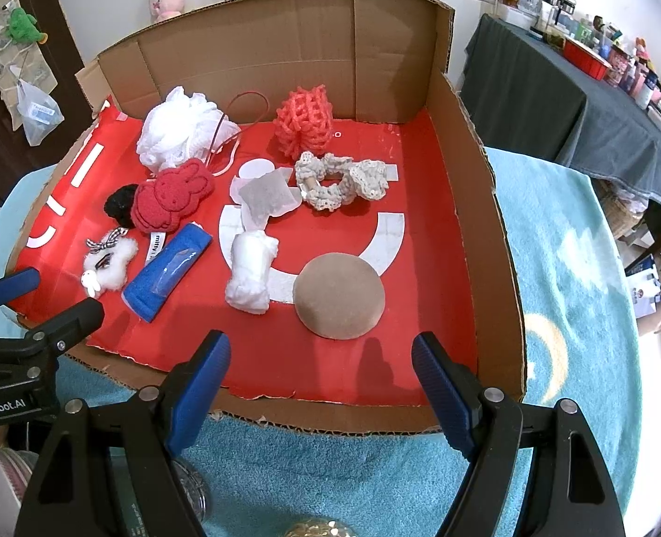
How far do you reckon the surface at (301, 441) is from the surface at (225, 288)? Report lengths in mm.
101
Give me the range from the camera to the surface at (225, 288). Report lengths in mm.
167
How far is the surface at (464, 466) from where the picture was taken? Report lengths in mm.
125
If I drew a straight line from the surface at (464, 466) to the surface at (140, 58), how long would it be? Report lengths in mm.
433
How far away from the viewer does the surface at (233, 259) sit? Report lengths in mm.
171
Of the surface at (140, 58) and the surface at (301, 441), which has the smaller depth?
surface at (301, 441)
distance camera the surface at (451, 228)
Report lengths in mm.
172
